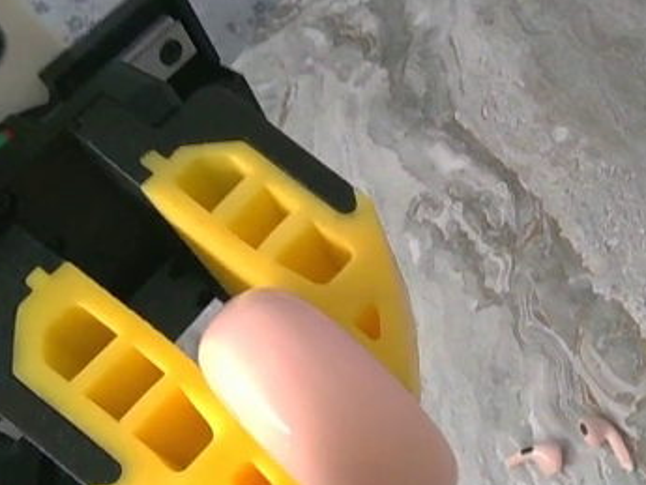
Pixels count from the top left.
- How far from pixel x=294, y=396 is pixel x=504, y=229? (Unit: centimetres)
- approx. 34.3 cm
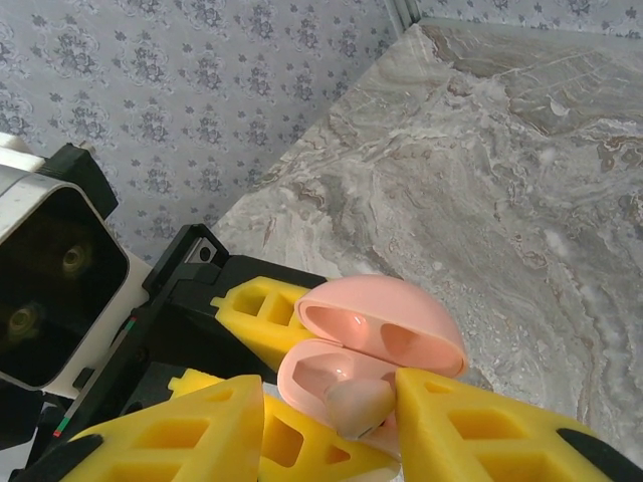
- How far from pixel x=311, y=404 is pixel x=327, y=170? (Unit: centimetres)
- approx. 51.6 cm
